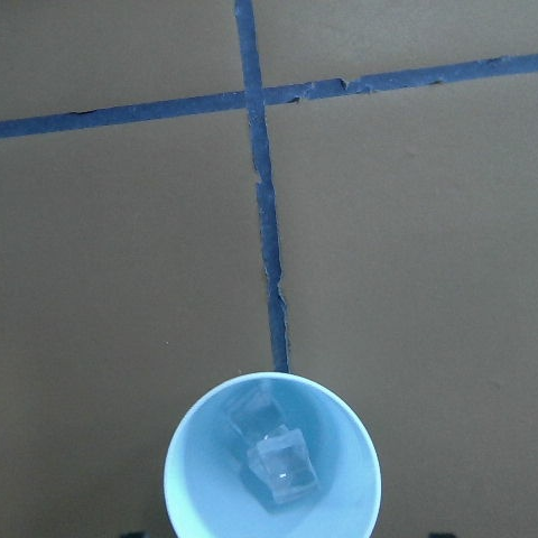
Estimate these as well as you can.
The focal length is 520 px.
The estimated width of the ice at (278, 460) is 1.1 inches.
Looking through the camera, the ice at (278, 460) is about 10.2 inches away.
